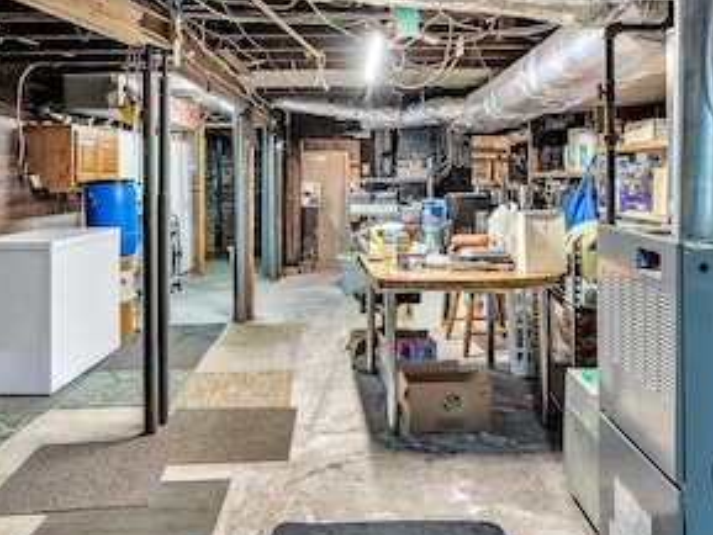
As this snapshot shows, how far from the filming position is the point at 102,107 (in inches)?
203

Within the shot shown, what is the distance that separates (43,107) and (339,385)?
314 cm

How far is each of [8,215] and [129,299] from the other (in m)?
1.13

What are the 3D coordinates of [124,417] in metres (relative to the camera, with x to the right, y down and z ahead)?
(-1.28, 0.81, 3.88)

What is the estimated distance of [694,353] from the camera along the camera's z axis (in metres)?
1.63

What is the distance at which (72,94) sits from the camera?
5140 mm

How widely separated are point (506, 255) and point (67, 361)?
2.87 metres

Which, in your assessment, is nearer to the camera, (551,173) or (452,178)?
(551,173)

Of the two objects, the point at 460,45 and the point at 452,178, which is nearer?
the point at 460,45

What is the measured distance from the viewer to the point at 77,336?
4.52 metres

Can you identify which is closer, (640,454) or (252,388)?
(640,454)

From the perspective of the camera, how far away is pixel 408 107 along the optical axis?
257 inches

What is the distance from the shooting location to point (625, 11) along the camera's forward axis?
2.11 meters

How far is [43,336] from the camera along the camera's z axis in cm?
421

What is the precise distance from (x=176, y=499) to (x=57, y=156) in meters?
3.04

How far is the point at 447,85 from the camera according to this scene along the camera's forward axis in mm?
6375

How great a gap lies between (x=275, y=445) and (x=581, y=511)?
1.50 meters

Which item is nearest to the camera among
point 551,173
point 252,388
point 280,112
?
point 252,388

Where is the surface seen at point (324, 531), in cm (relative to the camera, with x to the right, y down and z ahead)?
(-12, 100, 272)

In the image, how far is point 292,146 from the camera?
8.94 meters

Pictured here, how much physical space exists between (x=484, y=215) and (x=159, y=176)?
3.23m

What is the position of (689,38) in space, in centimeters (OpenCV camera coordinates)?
(89, -61, 166)

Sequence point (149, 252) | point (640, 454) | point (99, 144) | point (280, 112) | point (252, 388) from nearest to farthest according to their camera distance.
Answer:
1. point (640, 454)
2. point (149, 252)
3. point (252, 388)
4. point (99, 144)
5. point (280, 112)
